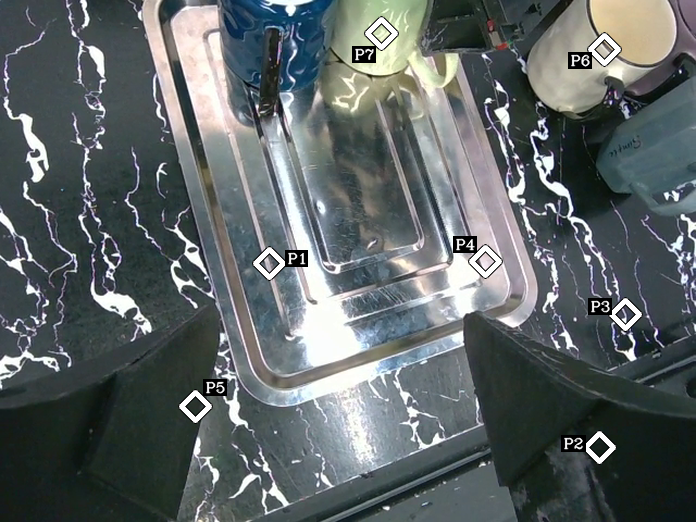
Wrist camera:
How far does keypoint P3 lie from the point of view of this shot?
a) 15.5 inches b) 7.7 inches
a) 15.5 inches

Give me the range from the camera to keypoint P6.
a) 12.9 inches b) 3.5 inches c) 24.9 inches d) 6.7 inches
a) 12.9 inches

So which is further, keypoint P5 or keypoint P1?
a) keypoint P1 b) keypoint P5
a) keypoint P1

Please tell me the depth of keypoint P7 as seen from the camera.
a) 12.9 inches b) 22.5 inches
a) 12.9 inches

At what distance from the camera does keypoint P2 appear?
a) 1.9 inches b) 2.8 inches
b) 2.8 inches

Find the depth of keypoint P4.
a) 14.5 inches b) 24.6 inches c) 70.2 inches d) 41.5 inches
a) 14.5 inches

